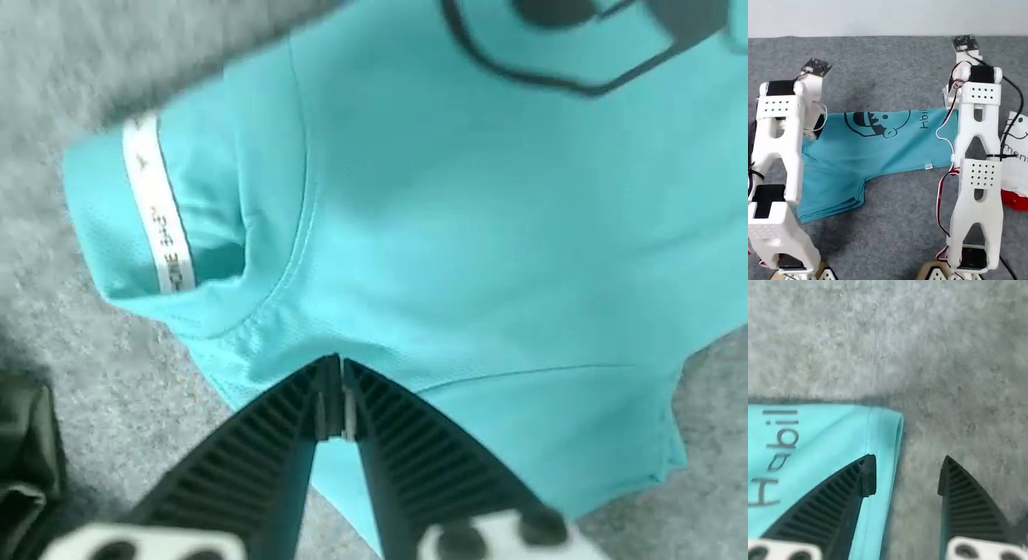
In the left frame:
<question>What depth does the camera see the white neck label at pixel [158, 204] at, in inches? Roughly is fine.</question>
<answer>6 inches</answer>
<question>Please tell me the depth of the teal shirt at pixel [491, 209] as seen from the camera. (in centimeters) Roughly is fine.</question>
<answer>16 centimeters</answer>
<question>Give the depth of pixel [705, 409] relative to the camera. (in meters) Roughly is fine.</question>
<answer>0.20 meters</answer>
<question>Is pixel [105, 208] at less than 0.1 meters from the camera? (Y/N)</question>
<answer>N</answer>
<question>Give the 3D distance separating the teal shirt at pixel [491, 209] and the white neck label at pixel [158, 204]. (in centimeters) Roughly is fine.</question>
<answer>10 centimeters</answer>
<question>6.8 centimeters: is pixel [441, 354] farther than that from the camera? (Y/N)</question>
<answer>Y</answer>
